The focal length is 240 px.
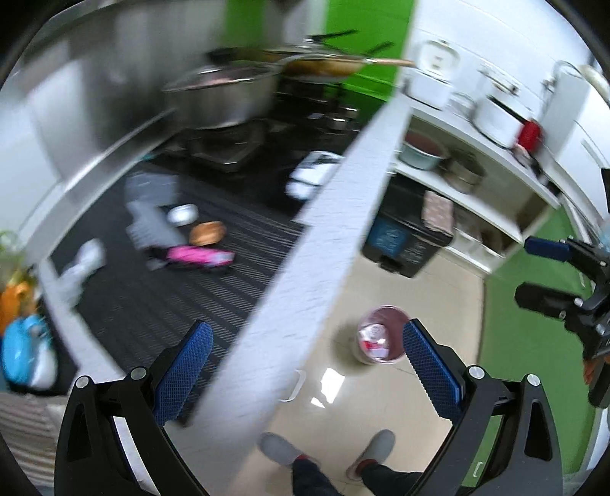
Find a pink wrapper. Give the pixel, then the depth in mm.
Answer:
[198, 256], 254 mm

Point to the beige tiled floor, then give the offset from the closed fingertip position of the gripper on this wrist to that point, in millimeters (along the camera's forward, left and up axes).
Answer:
(439, 298), offset (1030, -744, -187)

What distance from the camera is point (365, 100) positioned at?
0.673 meters

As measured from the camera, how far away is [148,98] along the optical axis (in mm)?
358

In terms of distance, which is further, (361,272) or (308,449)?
(361,272)

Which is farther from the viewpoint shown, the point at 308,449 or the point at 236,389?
the point at 308,449

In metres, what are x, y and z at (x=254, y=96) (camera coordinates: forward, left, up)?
(0.317, 0.088, 0.270)

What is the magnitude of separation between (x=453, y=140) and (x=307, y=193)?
121.6 centimetres

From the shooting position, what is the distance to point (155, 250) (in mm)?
255

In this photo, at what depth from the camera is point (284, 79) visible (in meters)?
0.601

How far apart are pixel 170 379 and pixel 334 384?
3.194 feet

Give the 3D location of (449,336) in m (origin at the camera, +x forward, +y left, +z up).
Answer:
(1.036, -0.761, -0.413)

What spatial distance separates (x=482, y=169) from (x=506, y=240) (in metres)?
0.521

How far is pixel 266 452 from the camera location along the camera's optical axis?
2.276 ft

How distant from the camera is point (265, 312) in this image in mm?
253

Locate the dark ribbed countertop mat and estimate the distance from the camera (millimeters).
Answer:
(183, 290), 255 millimeters

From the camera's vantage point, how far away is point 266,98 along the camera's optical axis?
0.354 metres

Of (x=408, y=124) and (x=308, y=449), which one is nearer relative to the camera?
(x=308, y=449)

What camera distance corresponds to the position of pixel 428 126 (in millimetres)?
1052

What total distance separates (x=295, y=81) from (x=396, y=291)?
1061 mm
